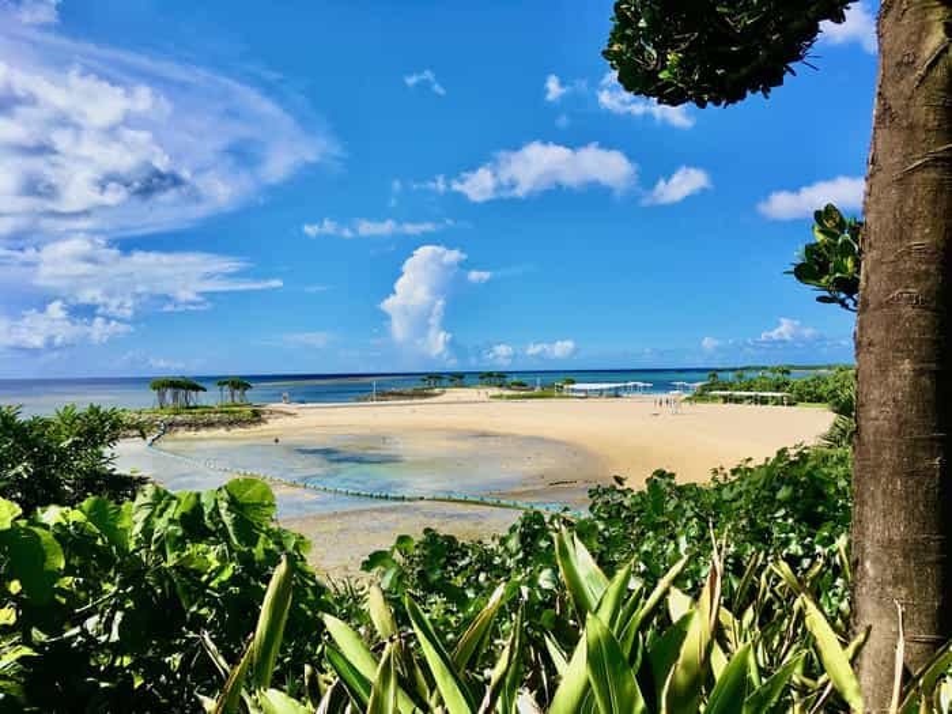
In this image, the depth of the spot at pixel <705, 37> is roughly 10 feet.
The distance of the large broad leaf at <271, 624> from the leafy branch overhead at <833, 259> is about 7 feet.
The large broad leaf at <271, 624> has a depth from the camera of 7 feet.
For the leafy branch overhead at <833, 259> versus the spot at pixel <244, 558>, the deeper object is the leafy branch overhead at <833, 259>.
